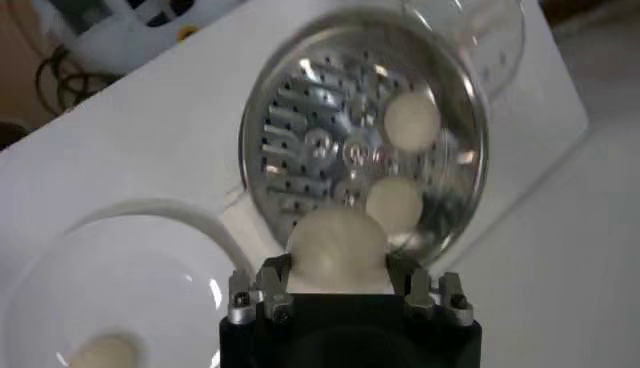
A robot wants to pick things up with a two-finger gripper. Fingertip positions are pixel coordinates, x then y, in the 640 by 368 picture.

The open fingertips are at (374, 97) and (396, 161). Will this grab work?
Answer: No

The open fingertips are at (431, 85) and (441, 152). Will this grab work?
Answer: No

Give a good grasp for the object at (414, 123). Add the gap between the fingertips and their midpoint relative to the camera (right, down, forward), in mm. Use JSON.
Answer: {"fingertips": [[408, 156], [411, 89]], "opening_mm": 87, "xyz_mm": [113, -82, 429]}

